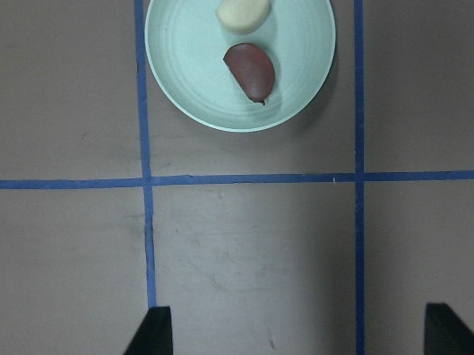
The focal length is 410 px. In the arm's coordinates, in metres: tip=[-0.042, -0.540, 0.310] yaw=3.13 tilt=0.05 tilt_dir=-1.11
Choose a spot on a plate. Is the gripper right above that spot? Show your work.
Plate: pixel (187, 43)
Spot straight below the gripper: (279, 198)
Gap right in the picture ≈ -0.102 m
Gap up in the picture ≈ 0.174 m
Picture right, in the arm's axes = (cos(yaw), sin(yaw)) = (cos(3.13), sin(3.13)) = (-1.000, 0.012)
Picture up, in the arm's axes = (-sin(yaw), cos(yaw)) = (-0.012, -1.000)
Move = gap right · picture right + gap up · picture up = -0.102 · (-1.000, 0.012) + 0.174 · (-0.012, -1.000) = (0.100, -0.175) m
Goal = tip + move = (-0.042, -0.540) + (0.100, -0.175) = (0.058, -0.715) m
Distance to move = √(0.100² + (-0.175)²) = 0.202 m
Lined up (within 0.02 m)? 0.202 ≥ 0.02, so no
